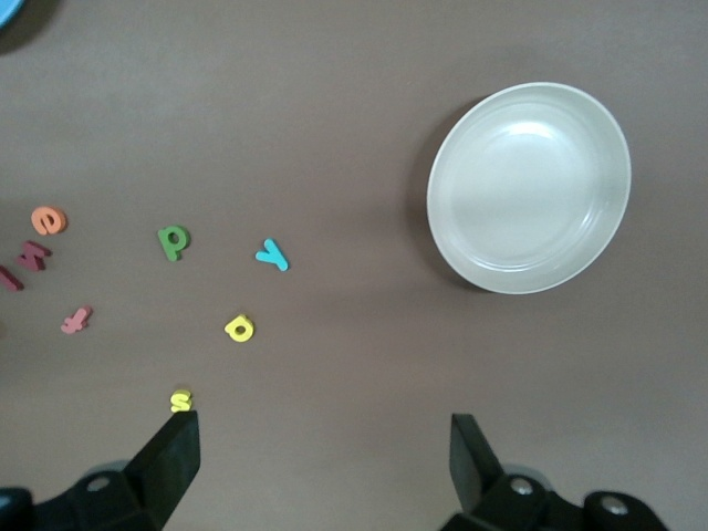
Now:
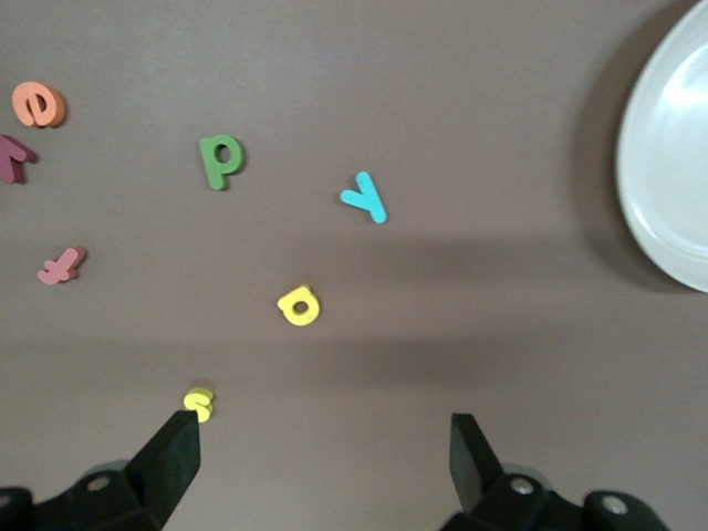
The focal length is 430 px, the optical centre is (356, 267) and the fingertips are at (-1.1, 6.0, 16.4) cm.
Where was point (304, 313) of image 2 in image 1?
[243, 333]
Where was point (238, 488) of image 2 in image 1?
[217, 455]
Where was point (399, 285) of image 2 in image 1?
[304, 309]
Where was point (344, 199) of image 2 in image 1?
[258, 258]
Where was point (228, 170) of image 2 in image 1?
[179, 248]
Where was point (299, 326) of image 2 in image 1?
[241, 342]
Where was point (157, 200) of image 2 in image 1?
[134, 271]
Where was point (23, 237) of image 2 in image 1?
[48, 304]
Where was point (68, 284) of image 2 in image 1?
[81, 332]
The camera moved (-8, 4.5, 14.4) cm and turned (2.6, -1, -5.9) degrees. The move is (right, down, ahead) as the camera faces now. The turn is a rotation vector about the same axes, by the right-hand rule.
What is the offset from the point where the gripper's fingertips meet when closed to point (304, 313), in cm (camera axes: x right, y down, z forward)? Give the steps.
Match in image 1: (243, 333)
Lens distortion: small
Without the rotation = (243, 333) rotated by (-2.6, 1, 5.9) degrees = (243, 341)
Disparity in x = 243 - 304 = -61 px
Pixels from centre = 243 - 356 = -113 px
Depth = (focal length * move right - pixels from centre * move ahead) / disparity = (430 * (-8) - (-113) * 14.4) / (-61) = (-3440 - (-1627.2)) / (-61) = -1812.8 / (-61) = 29.7 cm
Right of the camera = (x - centre x) * depth / focal length = (304 - 356) * 29.7 / 430 = -3.6 cm
Down from the camera = (y - centre y) * depth / focal length = (313 - 267) * 29.7 / 430 = 3.2 cm
Offset = (right, down, depth) - fingertips = (-3.6, 3.2, 29.7) - (-1.1, 6.0, 16.4) = (-2.5, -2.8, 13.3) cm
Between the fingers? no
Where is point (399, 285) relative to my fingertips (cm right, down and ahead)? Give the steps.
Match in image 1: (304, 309)
Lens distortion: small
Without the rotation = (304, 309) rotated by (-2.6, 1, 5.9) degrees = (306, 323)
Disparity in x = 306 - 399 = -93 px
Pixels from centre = 306 - 356 = -50 px
Depth = (focal length * move right - pixels from centre * move ahead) / disparity = (430 * (-8) - (-50) * 14.4) / (-93) = (-3440 - (-720)) / (-93) = -2720 / (-93) = 29.2 cm
Right of the camera = (x - centre x) * depth / focal length = (399 - 356) * 29.2 / 430 = 2.9 cm
Down from the camera = (y - centre y) * depth / focal length = (285 - 267) * 29.2 / 430 = 1.2 cm
Offset = (right, down, depth) - fingertips = (2.9, 1.2, 29.2) - (-1.1, 6.0, 16.4) = (4.0, -4.8, 12.8) cm
Between the fingers? no
